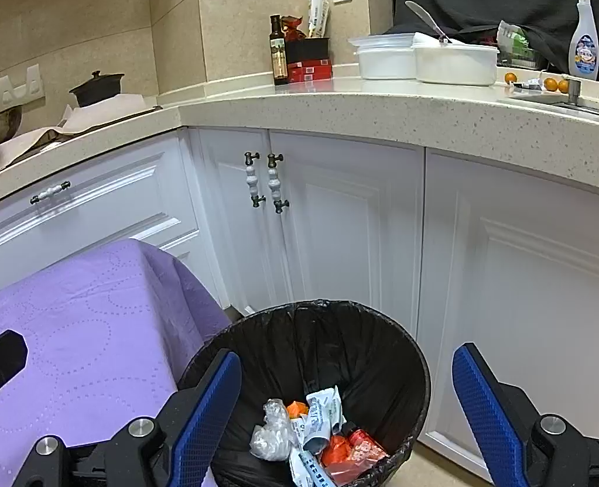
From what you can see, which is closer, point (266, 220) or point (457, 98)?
point (457, 98)

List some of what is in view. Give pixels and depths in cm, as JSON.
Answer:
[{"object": "black bag", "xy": [341, 344], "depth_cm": 46.8}]

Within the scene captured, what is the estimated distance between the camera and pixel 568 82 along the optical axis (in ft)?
1.765

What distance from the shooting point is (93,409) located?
0.813 ft

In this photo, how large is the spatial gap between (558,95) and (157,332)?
32.09 inches

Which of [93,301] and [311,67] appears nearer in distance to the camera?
[93,301]

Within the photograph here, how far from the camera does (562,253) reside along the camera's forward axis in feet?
1.028

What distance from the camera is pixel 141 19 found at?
1.194 m

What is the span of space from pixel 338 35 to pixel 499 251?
1.027 meters

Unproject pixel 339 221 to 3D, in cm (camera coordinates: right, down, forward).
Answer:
(6.7, -3.7, 60.9)

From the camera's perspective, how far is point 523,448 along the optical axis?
0.197ft

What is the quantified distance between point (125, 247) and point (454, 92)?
1.759 ft

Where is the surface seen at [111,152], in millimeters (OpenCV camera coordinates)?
(-499, -241, 835)

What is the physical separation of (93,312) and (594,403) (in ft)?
2.104

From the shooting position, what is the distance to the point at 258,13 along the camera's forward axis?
1.021m

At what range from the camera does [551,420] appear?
0.063 metres

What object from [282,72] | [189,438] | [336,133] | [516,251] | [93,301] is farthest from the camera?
[282,72]

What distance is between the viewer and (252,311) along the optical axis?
1103 millimetres
